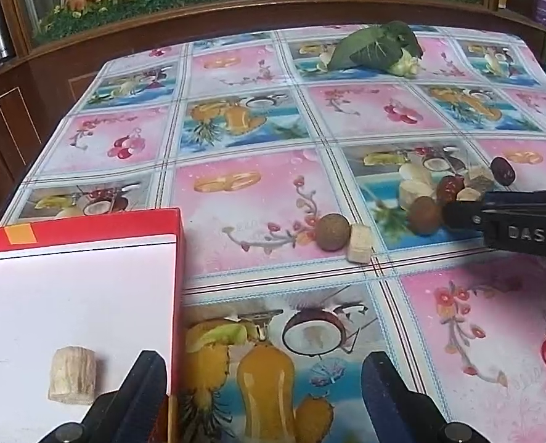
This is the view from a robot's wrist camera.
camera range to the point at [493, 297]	8.0 in
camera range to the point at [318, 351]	7.4 in
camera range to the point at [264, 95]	17.0 in
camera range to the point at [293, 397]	6.6 in
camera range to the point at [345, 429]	6.0 in
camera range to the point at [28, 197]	11.9 in
